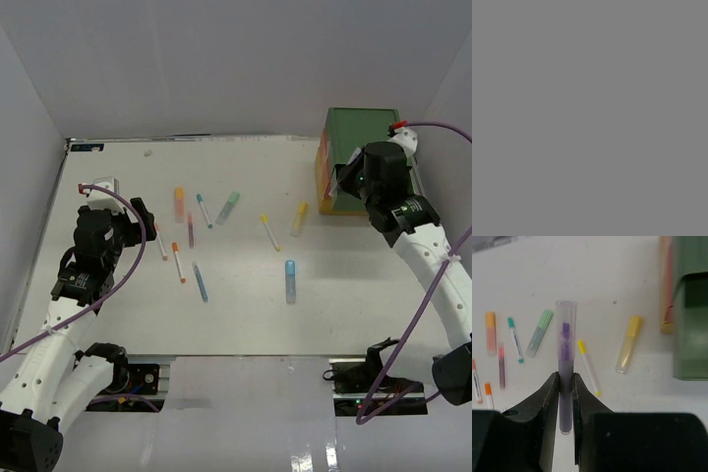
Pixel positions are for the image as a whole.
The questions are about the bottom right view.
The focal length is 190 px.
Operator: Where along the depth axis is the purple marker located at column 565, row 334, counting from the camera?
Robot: Roughly 12.4 centimetres from the viewpoint.
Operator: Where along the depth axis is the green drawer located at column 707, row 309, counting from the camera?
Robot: Roughly 23.0 centimetres from the viewpoint.
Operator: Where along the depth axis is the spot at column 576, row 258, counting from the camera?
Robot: Roughly 46.0 centimetres from the viewpoint.
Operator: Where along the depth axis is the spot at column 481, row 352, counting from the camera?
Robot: Roughly 49.4 centimetres from the viewpoint.
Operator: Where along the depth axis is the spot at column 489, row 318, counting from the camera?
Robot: Roughly 48.4 centimetres from the viewpoint.
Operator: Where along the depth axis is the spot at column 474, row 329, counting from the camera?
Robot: Roughly 51.2 centimetres from the viewpoint.
